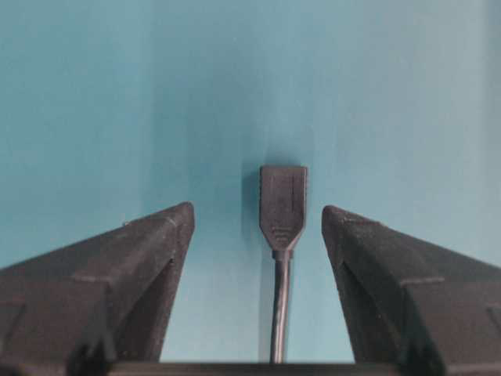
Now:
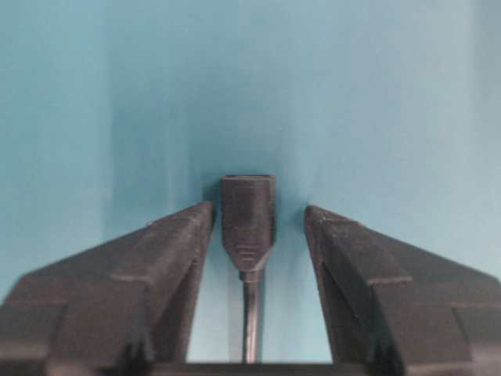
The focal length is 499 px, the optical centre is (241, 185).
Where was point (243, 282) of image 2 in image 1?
[275, 261]
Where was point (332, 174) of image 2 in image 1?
[355, 168]
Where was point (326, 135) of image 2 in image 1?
[351, 133]
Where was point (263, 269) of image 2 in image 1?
[293, 250]
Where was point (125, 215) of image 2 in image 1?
[173, 199]
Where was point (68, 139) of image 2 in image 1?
[126, 131]
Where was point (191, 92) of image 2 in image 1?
[235, 93]
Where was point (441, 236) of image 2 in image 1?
[450, 225]
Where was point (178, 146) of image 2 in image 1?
[222, 139]
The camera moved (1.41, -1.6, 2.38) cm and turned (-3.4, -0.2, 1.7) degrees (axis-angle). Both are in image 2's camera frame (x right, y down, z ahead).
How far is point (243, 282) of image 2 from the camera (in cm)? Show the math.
Match in image 1: (275, 261)
Lens distortion: small
With the camera's turn undone = (275, 261) rotated by (3.4, 0.2, -1.7) degrees = (278, 230)
Shift in y = 230 - 282 = -52 px
Pixels from centre = 230 - 185 = 45 px
Depth = (focal length · move down - pixels from centre · move ahead) / shift = (499 · (-1.6) - 45 · 2.38) / (-52) = (-798.4 - 107.1) / (-52) = -905.5 / (-52) = 17.4 cm
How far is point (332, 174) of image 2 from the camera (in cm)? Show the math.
Match in image 1: (355, 168)
Lens distortion: small
With the camera's turn undone = (355, 168) rotated by (3.4, 0.2, -1.7) degrees = (356, 135)
Shift in y = 135 - 174 = -39 px
Pixels from centre = 135 - 185 = -50 px
Depth = (focal length · move down - pixels from centre · move ahead) / shift = (499 · (-1.6) - (-50) · 2.38) / (-39) = (-798.4 - (-119)) / (-39) = -679.4 / (-39) = 17.4 cm
